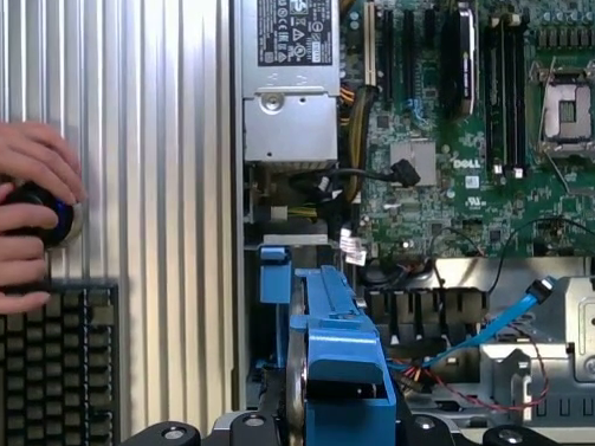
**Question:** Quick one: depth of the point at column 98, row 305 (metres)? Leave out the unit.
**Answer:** 0.460

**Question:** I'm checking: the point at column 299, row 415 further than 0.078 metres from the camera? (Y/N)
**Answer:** Y

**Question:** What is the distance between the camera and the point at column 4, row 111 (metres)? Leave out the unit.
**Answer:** 0.480

